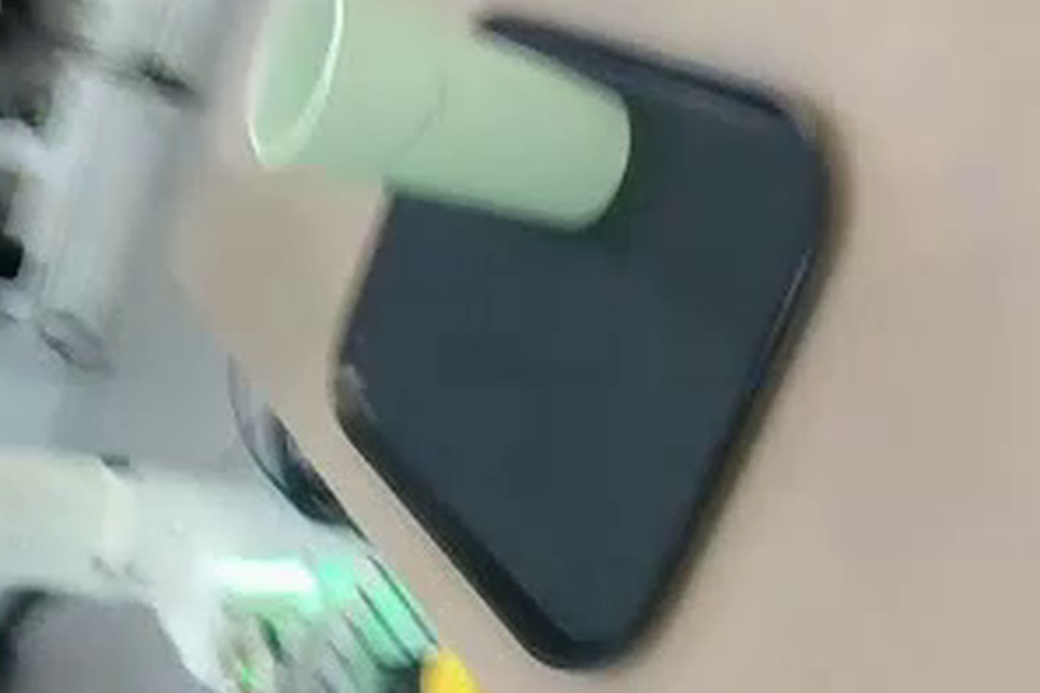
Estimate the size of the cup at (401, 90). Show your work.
Physical size ≈ 17.4 cm
Edges: (253, 61), (627, 135)
Size in pixels = √((627 - 253)² + (135 - 61)²) = 381 px
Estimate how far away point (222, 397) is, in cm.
326.1
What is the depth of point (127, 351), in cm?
410.4
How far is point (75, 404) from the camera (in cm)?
439.0
